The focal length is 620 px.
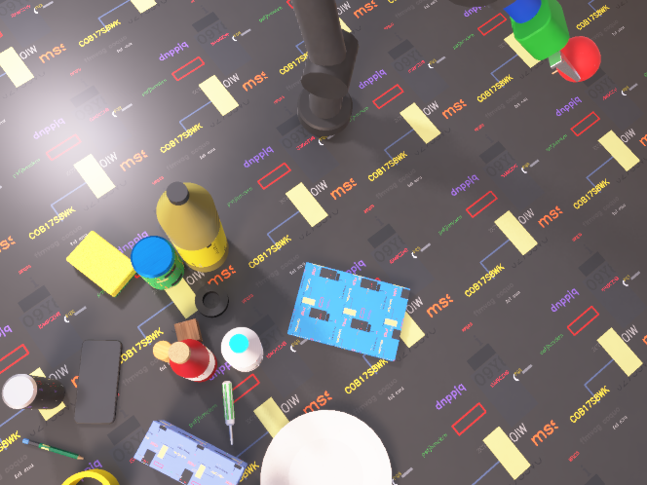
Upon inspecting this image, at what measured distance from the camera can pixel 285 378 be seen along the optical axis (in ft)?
3.655

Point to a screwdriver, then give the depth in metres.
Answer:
[228, 407], 1.080 metres

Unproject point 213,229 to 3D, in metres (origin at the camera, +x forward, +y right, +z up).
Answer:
(0.977, -0.172, 0.021)

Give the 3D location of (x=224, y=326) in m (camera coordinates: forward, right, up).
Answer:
(1.133, -0.180, -0.154)

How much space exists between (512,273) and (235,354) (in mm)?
555

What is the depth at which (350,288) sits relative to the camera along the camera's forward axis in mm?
1150

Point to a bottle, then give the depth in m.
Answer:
(242, 349), 0.961 m

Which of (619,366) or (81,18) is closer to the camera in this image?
(619,366)

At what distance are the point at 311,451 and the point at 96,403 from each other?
1.249ft

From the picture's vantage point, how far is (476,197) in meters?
1.229

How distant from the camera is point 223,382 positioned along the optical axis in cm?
109.5

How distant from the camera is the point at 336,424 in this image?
1086 mm

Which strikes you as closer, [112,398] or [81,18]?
[112,398]

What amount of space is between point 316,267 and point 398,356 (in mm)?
222

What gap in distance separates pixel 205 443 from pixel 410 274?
0.478 metres

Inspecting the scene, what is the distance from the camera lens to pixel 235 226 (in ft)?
3.888

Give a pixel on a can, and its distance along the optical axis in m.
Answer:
(32, 392), 0.956 m

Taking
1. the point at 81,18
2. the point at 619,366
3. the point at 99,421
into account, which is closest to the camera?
the point at 99,421

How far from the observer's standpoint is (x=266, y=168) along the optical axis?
1.220m

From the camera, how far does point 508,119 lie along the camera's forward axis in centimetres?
127.9
